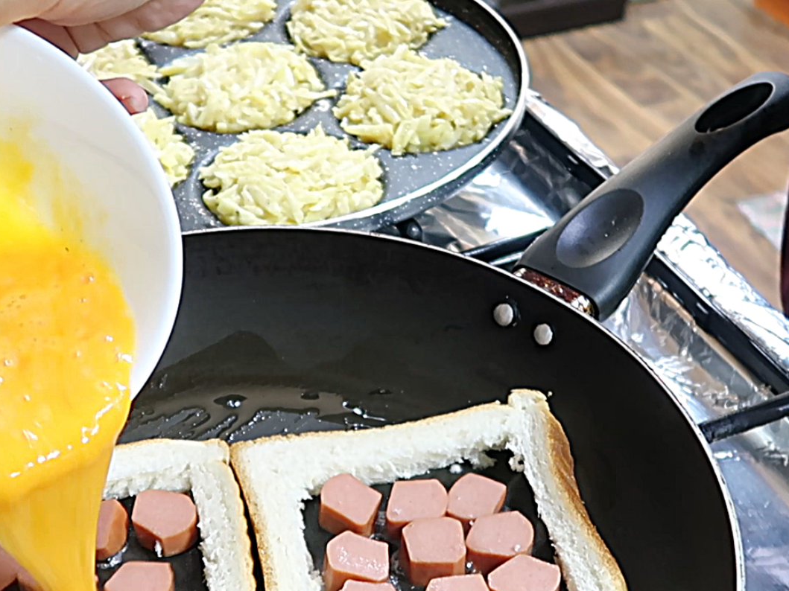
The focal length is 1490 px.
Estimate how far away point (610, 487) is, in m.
0.45
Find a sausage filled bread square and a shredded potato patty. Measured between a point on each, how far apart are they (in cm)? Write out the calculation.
Sausage filled bread square: pixel (426, 563), depth ≈ 42.8 cm
Shredded potato patty: pixel (290, 179), depth ≈ 55.5 cm
Gap across the image ≈ 13.6 cm
Depth gap = 55.5 − 42.8 = 12.7 cm
Total distance = √(gap across the image² + depth gap²) = √(13.6² + 12.7²) = 18.6 cm
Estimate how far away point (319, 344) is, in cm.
49.4
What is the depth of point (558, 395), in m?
0.47
